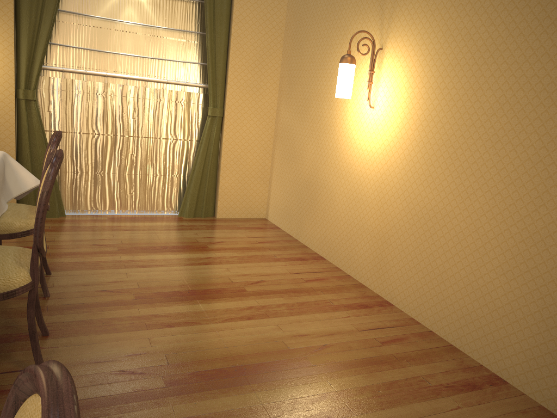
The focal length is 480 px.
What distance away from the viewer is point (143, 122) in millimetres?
4704

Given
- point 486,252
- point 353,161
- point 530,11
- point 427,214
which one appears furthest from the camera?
point 353,161

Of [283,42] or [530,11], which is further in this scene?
[283,42]

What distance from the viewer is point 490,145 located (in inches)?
100

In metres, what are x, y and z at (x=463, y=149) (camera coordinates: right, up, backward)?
(1.04, 0.33, -2.71)

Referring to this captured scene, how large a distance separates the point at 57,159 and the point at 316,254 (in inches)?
103

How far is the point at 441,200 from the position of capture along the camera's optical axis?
286 cm

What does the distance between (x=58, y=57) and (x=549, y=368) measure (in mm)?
4379

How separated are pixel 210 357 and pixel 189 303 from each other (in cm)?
63

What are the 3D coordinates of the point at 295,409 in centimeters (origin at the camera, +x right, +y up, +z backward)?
(7, -84, -203)

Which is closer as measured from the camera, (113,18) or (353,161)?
(353,161)

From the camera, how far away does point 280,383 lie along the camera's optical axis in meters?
2.21

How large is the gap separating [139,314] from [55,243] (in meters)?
1.43

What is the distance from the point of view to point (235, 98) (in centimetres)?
483

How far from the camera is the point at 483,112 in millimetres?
2585

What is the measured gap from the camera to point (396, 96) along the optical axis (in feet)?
10.7

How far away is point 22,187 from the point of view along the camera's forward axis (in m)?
3.08

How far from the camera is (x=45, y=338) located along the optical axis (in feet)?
7.78

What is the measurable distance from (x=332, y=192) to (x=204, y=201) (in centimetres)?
157

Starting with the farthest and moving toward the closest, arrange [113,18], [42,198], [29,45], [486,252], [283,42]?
1. [283,42]
2. [113,18]
3. [29,45]
4. [486,252]
5. [42,198]

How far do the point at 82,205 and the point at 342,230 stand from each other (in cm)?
253

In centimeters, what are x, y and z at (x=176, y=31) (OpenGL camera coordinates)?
(-99, 172, -468)

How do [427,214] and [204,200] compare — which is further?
[204,200]
